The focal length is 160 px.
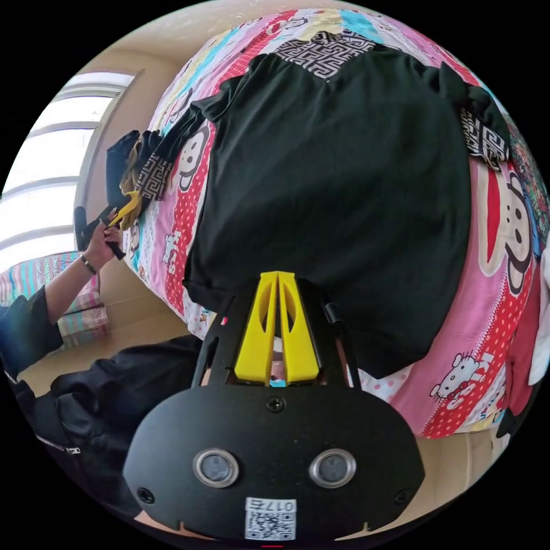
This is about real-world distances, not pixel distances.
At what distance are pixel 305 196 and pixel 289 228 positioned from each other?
35 mm

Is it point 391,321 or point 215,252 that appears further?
point 215,252

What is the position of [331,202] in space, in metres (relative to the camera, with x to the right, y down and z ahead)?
(0.052, -0.070, 0.131)

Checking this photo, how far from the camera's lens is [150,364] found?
0.192 meters

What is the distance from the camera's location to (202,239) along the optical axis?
0.223 metres

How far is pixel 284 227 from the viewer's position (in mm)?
159

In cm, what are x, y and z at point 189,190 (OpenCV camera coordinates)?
(-16.0, -16.7, 24.9)

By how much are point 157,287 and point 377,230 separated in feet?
1.627

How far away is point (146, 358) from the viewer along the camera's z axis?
0.200 m

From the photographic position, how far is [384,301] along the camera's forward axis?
128 mm

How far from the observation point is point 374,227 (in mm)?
119

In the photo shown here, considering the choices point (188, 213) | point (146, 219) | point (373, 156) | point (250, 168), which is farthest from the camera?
point (146, 219)

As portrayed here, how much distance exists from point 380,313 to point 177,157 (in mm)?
467

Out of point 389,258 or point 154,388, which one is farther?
point 154,388

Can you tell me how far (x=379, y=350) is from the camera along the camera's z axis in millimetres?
135

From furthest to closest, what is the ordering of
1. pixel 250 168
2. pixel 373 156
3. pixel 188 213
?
1. pixel 188 213
2. pixel 250 168
3. pixel 373 156

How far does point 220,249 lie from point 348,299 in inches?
6.55

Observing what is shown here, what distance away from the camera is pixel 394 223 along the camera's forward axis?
0.109 meters

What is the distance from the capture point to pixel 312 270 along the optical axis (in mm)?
158

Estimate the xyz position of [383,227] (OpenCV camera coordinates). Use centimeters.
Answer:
(9.4, -4.5, 11.5)

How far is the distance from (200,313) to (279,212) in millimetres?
213

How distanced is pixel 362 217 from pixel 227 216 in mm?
154

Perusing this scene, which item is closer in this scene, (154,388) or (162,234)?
(154,388)
